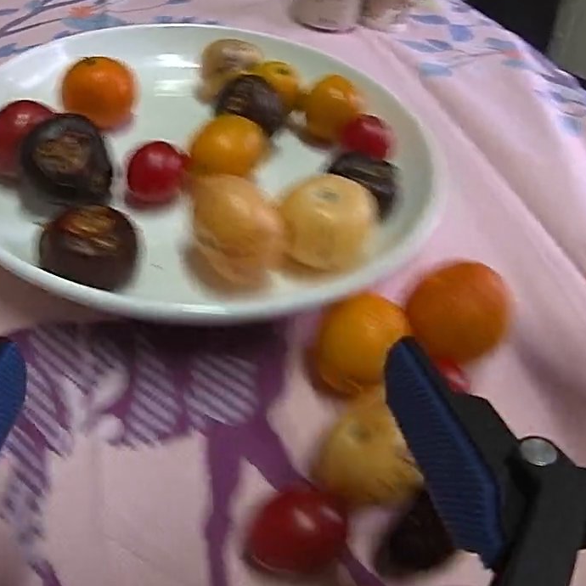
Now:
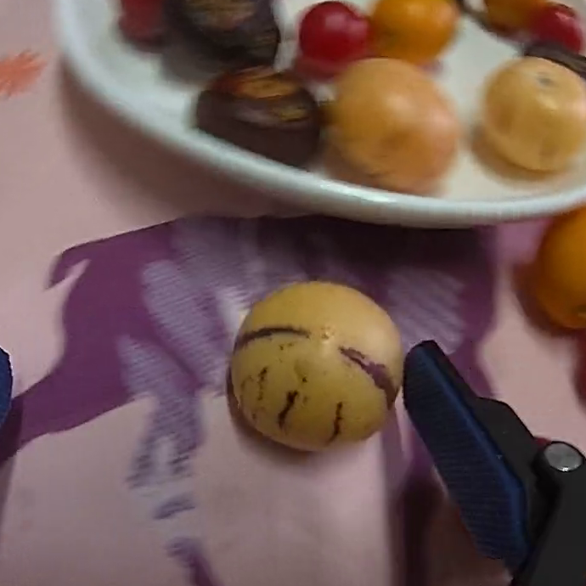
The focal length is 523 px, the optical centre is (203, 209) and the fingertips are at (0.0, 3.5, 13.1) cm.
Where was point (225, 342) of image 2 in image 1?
[66, 418]
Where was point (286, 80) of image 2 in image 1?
[109, 215]
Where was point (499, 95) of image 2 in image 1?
[286, 211]
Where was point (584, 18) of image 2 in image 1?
[393, 125]
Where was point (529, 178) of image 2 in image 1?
[312, 274]
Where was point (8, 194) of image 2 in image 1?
out of view
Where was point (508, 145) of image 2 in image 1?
[294, 250]
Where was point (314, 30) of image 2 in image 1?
[139, 168]
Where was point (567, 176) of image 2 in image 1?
[347, 269]
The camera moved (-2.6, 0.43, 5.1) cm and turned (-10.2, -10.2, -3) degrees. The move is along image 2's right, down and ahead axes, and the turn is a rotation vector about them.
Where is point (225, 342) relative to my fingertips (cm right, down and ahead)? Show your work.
Match in image 1: (66, 418)
Lens distortion: too large to triangulate
Depth ≈ 13.8 cm
Right of the camera = (x - centre x) · depth / focal length = (225 - 203) · 13.8 / 523 = 0.6 cm
Down from the camera = (y - centre y) · depth / focal length = (342 - 209) · 13.8 / 523 = 3.5 cm
From the fingertips = (right, down, depth) - fingertips = (0.6, 3.5, 13.8) - (0.0, 3.5, 13.1) = (0.6, 0.0, 0.7) cm
Is that point where the fingertips would close? maybe
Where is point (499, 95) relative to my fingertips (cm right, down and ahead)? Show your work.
Match in image 1: (286, 211)
Lens distortion: too large to triangulate
Depth ≈ 14.7 cm
Right of the camera ≈ 9.6 cm
Down from the camera ≈ -3.7 cm
From the fingertips = (right, down, depth) - fingertips = (9.6, -3.7, 14.7) - (0.0, 3.5, 13.1) = (9.6, -7.2, 1.6) cm
Is that point where the fingertips would close? no
